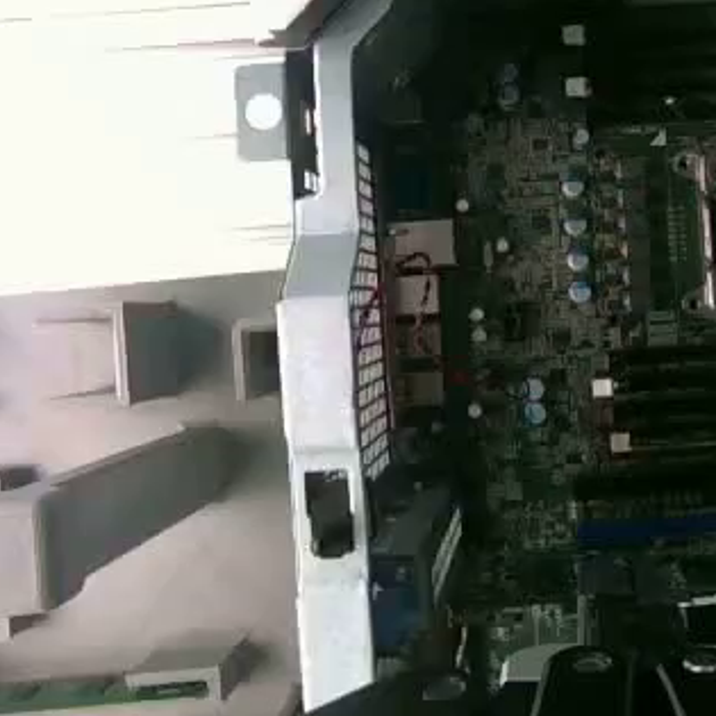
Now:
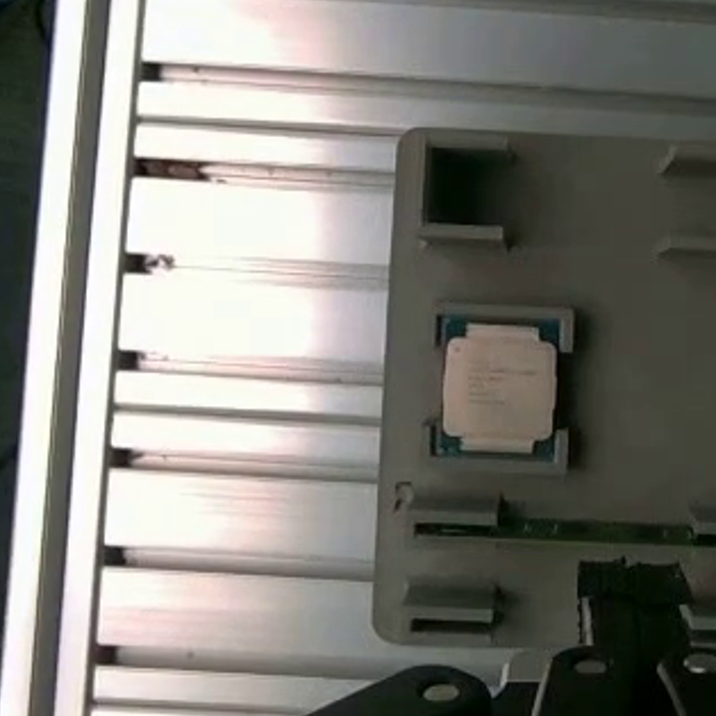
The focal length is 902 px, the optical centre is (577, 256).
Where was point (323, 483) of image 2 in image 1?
out of view
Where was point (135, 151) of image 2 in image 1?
out of view
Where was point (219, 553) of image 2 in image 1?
out of view
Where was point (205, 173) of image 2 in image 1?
out of view
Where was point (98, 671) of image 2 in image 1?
out of view
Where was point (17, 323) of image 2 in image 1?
out of view
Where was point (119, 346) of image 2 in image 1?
out of view
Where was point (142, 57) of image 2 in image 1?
out of view
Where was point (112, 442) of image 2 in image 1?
out of view
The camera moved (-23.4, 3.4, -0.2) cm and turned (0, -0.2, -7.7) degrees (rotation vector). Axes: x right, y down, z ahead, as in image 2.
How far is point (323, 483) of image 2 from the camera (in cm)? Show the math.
Match in image 1: out of view, so can't triangulate
Estimated depth ~ 36.4 cm
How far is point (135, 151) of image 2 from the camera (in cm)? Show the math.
Match in image 1: out of view, so can't triangulate
Estimated depth ~ 36.8 cm
